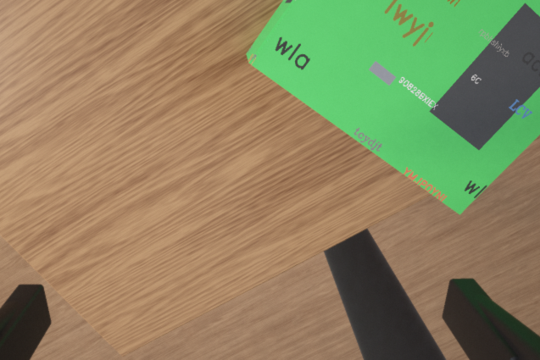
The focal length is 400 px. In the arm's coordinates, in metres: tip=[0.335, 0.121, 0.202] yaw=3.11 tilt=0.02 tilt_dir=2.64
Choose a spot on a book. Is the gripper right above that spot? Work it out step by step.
Book: pixel (439, 55)
Going straight down, the gripper lands at: (239, 148)
Gap right in the picture ~ 0.082 m
Gap up in the picture ~ 0.051 m
Picture right, in the arm's axes = (cos(yaw), sin(yaw)) = (cos(3.11), sin(3.11)) = (-1.000, 0.032)
Picture up, in the arm's axes = (-sin(yaw), cos(yaw)) = (-0.032, -1.000)
Move = gap right * picture right + gap up * picture up = 0.082 * (-1.000, 0.032) + 0.051 * (-0.032, -1.000) = (-0.084, -0.048) m
Target = tip + move = (0.335, 0.121) + (-0.084, -0.048) = (0.251, 0.073) m
Length of the move = sqrt((-0.084)**2 + (-0.048)**2) = 0.097 m
Lined up (within 0.02 m)? 0.097 >= 0.02, so no
